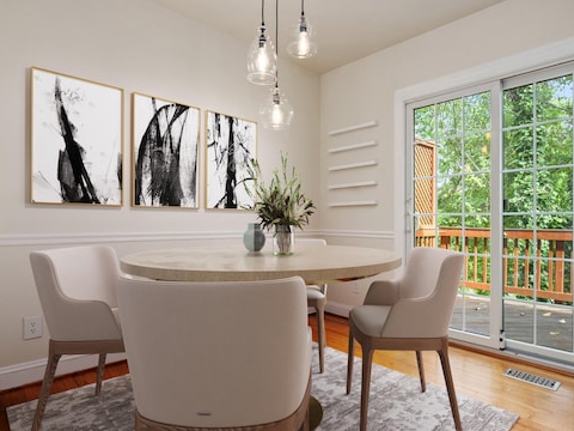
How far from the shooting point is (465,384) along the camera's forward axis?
7.00ft

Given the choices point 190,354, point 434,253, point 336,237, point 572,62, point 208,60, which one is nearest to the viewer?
point 190,354

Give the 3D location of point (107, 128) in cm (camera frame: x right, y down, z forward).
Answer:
(-121, -59, 268)

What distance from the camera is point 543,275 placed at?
8.05ft

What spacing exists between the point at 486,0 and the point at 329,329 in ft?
9.46

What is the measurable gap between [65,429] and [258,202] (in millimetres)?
1370

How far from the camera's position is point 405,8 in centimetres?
281

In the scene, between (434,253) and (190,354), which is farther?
(434,253)

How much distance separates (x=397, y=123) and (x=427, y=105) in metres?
0.29

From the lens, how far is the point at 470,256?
2.86 meters

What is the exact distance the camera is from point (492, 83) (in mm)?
2720

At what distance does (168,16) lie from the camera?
299cm

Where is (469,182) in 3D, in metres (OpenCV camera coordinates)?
(1.45, -0.26, 2.86)

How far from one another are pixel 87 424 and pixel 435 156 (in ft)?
9.79

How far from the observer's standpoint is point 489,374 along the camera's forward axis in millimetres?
2274

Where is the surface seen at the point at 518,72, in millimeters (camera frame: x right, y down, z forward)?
(1638, -1010, 2538)

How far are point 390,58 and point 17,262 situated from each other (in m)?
3.25

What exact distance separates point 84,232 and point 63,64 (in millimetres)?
1071

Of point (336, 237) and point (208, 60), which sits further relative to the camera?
point (336, 237)

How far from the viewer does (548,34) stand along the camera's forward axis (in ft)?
7.82

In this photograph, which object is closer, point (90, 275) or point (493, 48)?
point (90, 275)

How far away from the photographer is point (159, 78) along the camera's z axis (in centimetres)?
294

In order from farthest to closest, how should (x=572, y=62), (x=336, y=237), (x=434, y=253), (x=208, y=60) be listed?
(x=336, y=237), (x=208, y=60), (x=572, y=62), (x=434, y=253)
